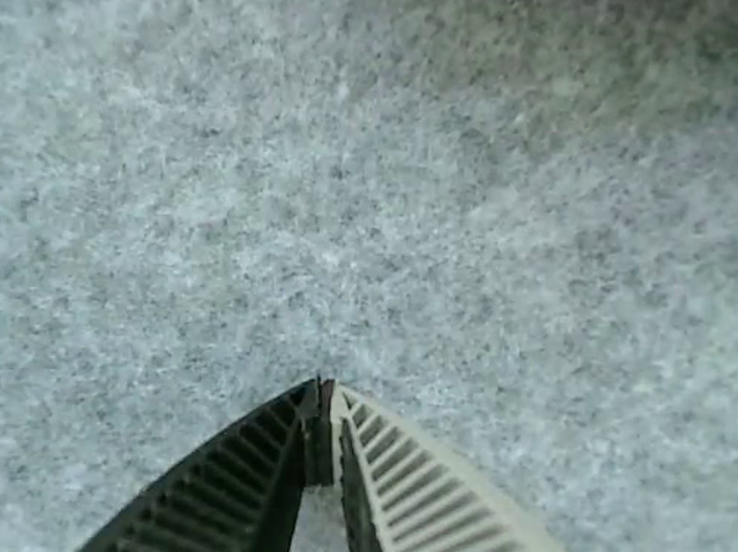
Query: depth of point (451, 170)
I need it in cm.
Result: 11.2 cm
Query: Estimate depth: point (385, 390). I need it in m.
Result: 0.118 m
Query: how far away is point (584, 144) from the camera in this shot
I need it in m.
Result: 0.110 m
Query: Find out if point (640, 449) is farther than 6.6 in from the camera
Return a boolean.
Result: False
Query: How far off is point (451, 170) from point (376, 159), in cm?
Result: 1.3 cm
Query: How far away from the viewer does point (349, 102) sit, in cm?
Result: 11.2 cm
